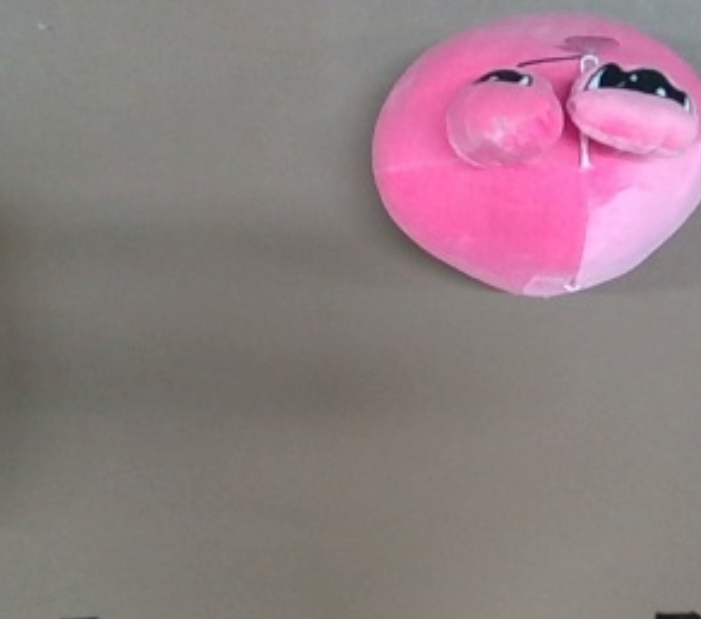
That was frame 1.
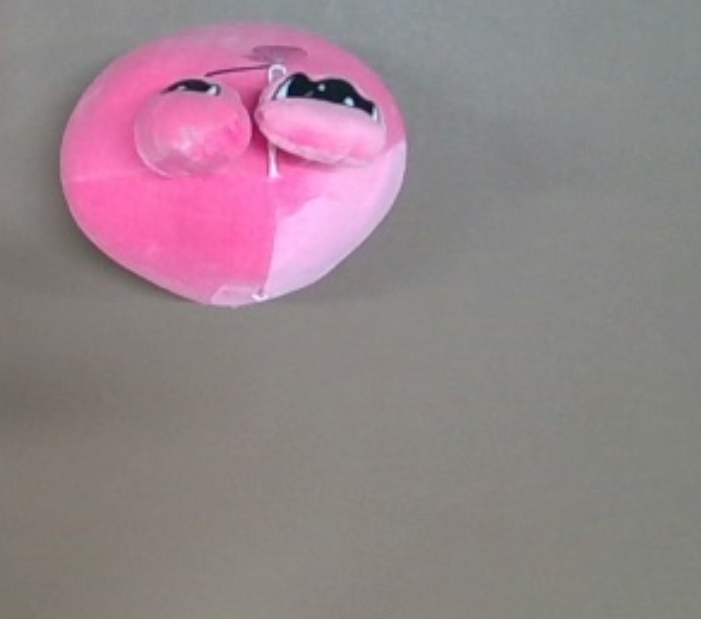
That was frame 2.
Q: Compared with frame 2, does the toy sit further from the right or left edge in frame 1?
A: left
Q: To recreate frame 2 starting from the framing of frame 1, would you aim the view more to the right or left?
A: right
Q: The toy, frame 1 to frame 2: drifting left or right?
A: left
